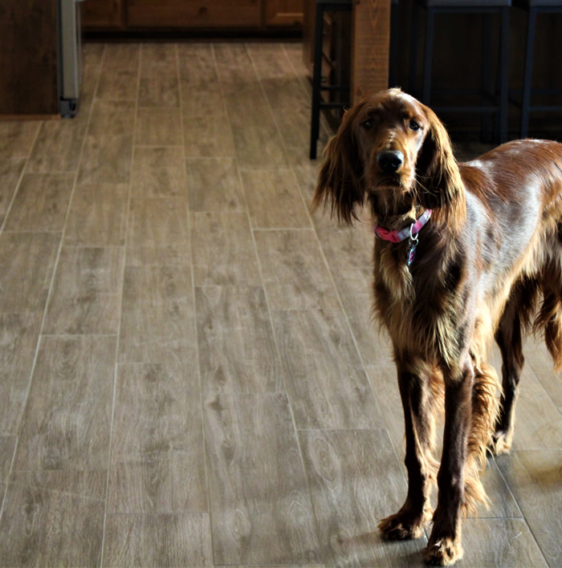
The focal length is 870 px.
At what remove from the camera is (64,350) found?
2494 millimetres

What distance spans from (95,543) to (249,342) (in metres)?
0.91

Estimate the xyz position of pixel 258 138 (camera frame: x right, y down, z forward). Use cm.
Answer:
(-12, -74, 443)

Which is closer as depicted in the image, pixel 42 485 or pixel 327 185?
pixel 327 185

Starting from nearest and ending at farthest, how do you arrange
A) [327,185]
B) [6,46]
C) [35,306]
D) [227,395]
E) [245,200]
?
[327,185] < [227,395] < [35,306] < [245,200] < [6,46]

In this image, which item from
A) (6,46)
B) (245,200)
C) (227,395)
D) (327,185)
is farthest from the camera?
(6,46)

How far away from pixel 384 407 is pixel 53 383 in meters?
0.88

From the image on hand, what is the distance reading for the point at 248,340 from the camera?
2.57m

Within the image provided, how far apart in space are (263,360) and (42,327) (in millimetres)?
683

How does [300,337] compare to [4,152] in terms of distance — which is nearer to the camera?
[300,337]

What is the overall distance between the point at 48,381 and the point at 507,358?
120 cm

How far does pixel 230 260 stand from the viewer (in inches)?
122

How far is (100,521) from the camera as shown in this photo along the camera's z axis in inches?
72.2

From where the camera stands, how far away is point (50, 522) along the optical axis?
5.99ft

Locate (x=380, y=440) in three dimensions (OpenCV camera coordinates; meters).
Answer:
(0.24, 0.38, 2.12)

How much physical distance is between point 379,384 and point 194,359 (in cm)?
53

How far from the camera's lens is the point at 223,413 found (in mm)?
2227

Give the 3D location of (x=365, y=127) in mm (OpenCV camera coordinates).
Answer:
(149, -277, 1539)

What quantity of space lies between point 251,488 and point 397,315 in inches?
22.2

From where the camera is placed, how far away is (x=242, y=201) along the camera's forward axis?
3619 mm

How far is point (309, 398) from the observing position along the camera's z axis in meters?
2.30

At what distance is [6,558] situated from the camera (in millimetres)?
1719

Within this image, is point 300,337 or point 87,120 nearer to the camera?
point 300,337
